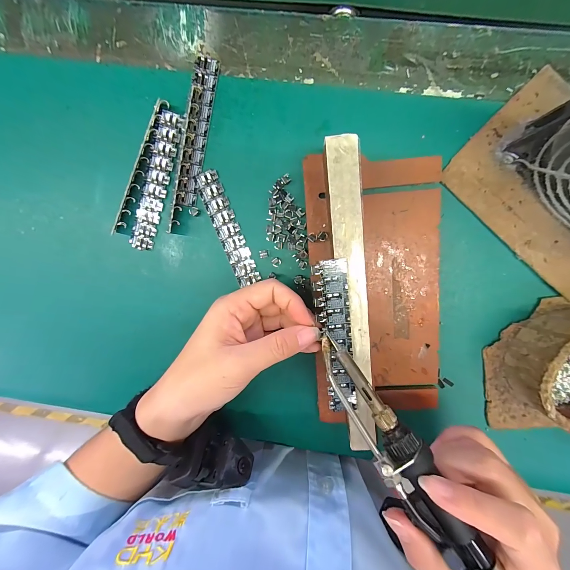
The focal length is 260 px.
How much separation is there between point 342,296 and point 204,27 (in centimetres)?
22.6

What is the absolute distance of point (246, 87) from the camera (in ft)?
0.660

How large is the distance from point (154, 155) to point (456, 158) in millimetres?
230

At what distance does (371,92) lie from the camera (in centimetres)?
19.5

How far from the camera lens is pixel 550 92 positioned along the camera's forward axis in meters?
0.181

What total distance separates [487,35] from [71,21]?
12.19 inches

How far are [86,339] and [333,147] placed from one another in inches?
50.81

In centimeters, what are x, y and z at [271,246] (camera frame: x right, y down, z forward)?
(-1.1, -3.1, 21.3)

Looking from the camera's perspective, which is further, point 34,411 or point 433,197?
point 34,411

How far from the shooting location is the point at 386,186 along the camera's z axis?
7.73 inches

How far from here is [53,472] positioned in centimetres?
21.6

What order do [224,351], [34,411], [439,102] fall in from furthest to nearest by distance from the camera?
1. [34,411]
2. [439,102]
3. [224,351]

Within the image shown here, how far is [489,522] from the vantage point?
0.403 ft

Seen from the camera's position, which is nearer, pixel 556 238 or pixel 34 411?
pixel 556 238

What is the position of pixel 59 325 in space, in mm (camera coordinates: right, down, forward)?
(-821, 146, 955)

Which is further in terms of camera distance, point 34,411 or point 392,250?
point 34,411

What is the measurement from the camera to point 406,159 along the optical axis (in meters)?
0.193

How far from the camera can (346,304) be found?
179mm

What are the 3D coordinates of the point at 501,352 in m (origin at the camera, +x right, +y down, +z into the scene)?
(0.174, 0.055, 0.212)

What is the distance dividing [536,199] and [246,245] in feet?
0.715

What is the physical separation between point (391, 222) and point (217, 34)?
0.194 metres

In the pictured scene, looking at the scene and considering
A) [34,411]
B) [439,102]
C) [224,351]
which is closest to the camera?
[224,351]

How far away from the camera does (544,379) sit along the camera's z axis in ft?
0.579
